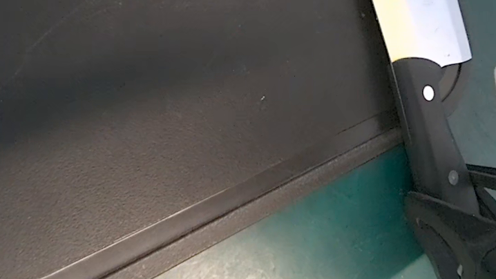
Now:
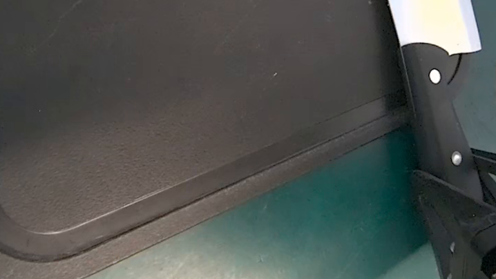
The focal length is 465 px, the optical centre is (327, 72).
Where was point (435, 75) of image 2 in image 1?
[428, 91]
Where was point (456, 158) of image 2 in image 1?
[452, 177]
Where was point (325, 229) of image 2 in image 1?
[318, 259]
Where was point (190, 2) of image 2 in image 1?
[169, 28]
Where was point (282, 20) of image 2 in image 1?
[270, 42]
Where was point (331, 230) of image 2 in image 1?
[324, 259]
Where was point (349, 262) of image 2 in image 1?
out of view
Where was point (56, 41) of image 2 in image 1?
[24, 79]
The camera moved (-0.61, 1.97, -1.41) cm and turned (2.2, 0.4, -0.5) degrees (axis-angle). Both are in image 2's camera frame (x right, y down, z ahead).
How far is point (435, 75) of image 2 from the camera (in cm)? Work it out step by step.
Match in image 1: (428, 91)
Lens distortion: small
With the camera's turn undone = (428, 91) rotated by (-2.2, -0.4, 0.5) degrees = (425, 110)
Disparity in y = 110 - 75 = 35 px
Pixels from centre = 110 - 72 = 38 px
Depth = (focal length × move down - pixels from centre × move ahead) / disparity = (465 × 1.97 - 38 × (-1.41)) / 35 = (916.05 - (-53.58)) / 35 = 969.63 / 35 = 27.7 cm
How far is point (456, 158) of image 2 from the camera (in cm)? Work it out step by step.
Match in image 1: (452, 177)
Lens distortion: small, but non-square pixels can throw off triangulation
Depth ≈ 26.8 cm
